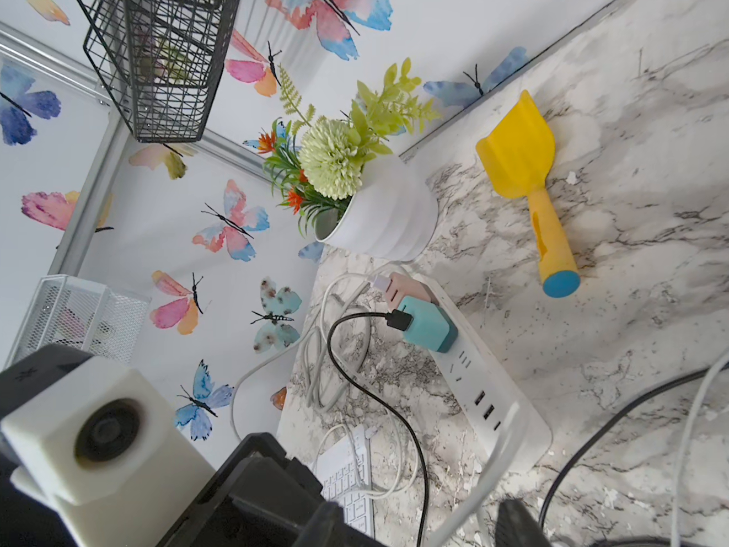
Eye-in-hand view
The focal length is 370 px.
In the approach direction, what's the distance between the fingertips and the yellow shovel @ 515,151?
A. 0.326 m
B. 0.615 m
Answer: A. 0.326 m
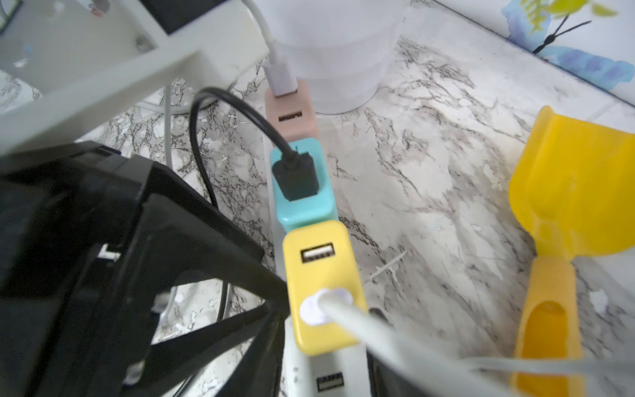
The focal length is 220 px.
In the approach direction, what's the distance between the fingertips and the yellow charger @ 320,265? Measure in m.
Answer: 0.007 m.
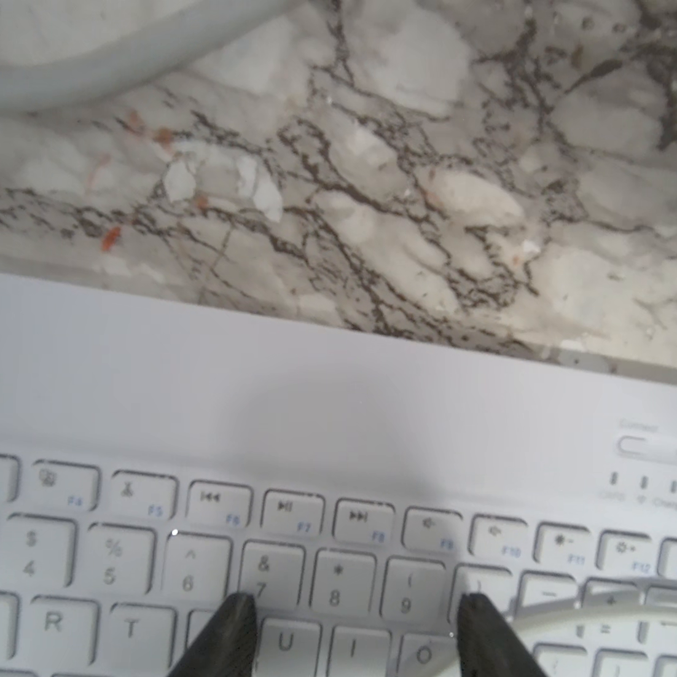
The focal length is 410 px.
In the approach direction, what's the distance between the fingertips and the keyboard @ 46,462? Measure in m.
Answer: 0.008 m.
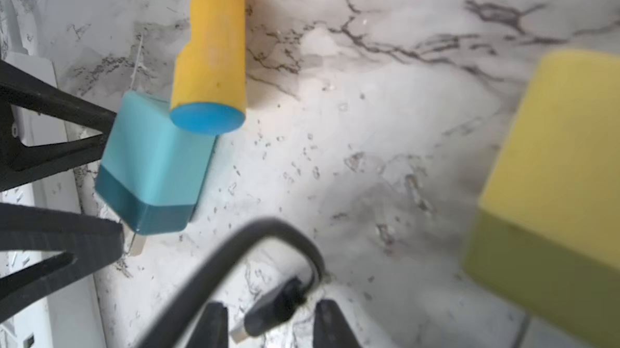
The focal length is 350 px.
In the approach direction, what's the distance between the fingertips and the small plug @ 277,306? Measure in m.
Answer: 0.017 m.
